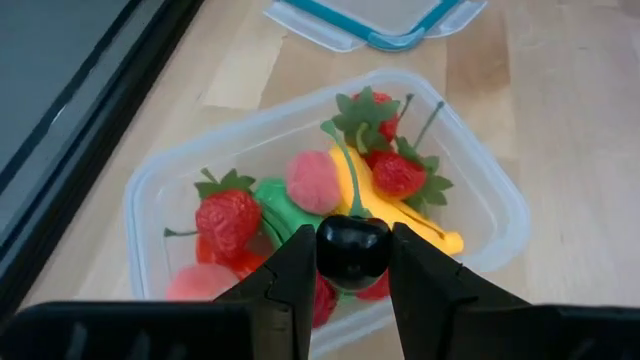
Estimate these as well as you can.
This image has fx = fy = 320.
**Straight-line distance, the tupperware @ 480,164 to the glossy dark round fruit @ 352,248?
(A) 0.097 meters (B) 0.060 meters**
A

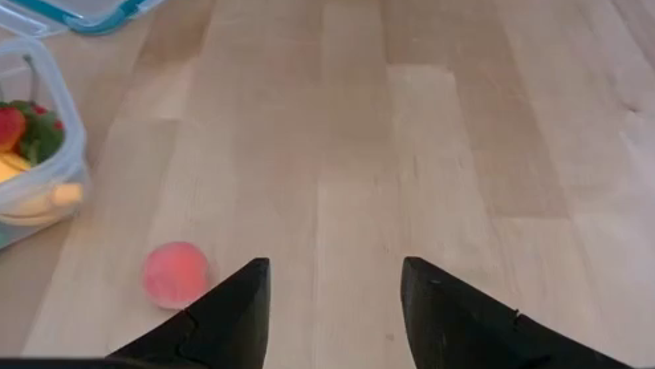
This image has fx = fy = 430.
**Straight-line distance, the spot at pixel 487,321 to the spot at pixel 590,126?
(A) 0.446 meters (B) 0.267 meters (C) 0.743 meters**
B

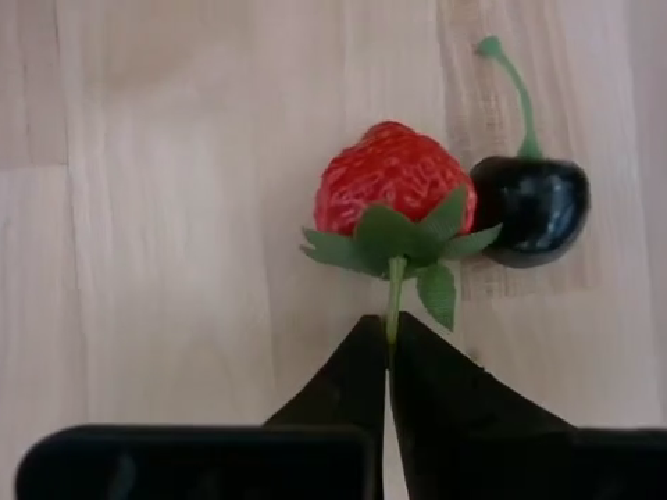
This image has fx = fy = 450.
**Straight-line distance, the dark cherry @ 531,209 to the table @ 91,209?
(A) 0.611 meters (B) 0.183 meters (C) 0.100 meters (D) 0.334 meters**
C

